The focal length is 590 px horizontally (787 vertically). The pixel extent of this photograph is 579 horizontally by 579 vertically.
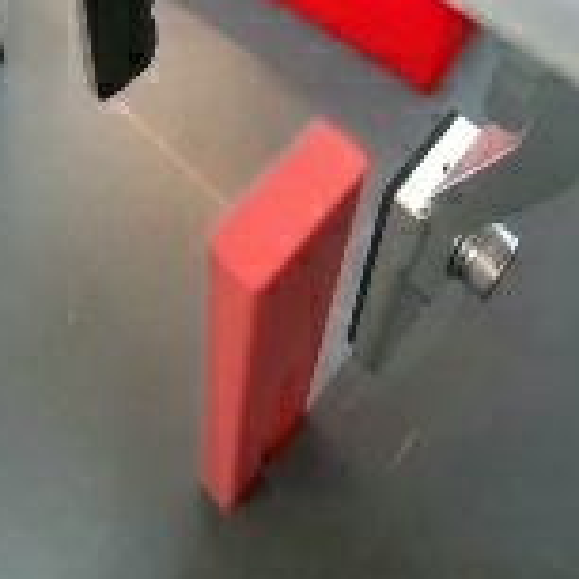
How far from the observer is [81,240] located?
244 mm

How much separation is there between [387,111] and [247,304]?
0.652 ft

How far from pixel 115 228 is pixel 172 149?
0.04 m

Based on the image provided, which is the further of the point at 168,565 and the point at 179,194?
the point at 179,194

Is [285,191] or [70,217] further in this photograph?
[70,217]

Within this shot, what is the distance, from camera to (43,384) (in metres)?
0.21

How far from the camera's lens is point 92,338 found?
224mm

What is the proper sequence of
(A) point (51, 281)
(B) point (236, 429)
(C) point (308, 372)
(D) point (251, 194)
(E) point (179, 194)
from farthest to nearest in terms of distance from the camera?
(E) point (179, 194) > (A) point (51, 281) > (C) point (308, 372) > (B) point (236, 429) > (D) point (251, 194)

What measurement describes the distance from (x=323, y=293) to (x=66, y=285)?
0.409 feet

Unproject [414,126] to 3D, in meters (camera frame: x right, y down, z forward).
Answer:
(0.060, -0.060, 0.299)

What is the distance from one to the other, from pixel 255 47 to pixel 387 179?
0.09 m

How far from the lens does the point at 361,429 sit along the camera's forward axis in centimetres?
19.2

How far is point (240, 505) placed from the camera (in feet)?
0.62

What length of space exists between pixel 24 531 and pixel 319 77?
0.21 metres

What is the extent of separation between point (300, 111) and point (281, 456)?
147 millimetres

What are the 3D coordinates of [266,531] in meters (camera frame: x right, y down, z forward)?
(-0.007, 0.055, 0.179)

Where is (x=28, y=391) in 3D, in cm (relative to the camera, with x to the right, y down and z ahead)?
(-9.8, 2.9, 21.1)

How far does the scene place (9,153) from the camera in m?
0.26

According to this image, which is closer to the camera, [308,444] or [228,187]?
[308,444]

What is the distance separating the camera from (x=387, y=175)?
0.926 ft

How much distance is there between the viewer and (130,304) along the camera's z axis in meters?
0.23

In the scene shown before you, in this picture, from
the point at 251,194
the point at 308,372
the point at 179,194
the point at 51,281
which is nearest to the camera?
the point at 251,194

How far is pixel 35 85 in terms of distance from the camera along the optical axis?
0.923 ft
